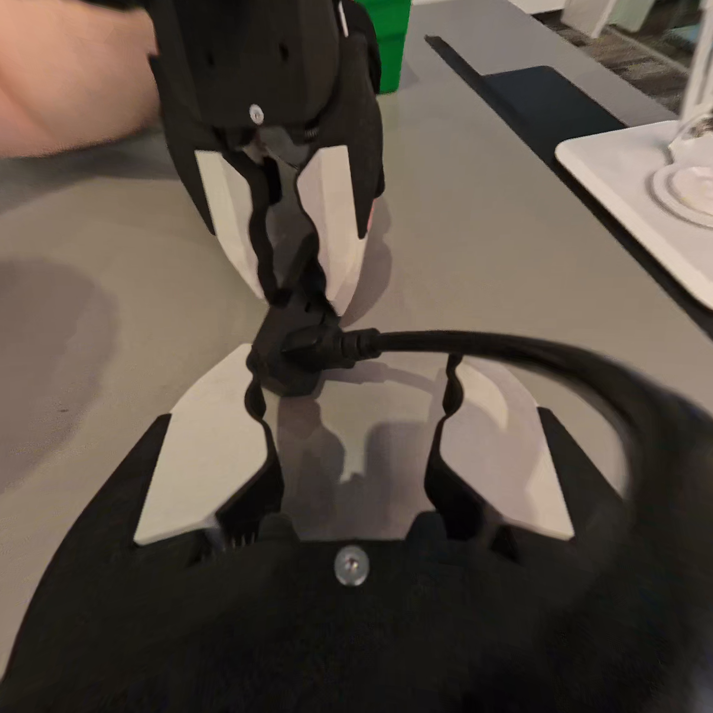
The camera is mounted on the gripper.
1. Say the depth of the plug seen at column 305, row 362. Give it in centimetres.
16.3
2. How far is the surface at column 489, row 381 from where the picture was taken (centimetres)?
10.0
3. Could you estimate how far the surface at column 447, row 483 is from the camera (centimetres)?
6.9
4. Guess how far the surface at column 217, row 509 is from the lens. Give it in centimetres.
6.2
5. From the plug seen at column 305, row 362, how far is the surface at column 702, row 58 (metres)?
0.378
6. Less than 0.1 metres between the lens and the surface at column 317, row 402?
no
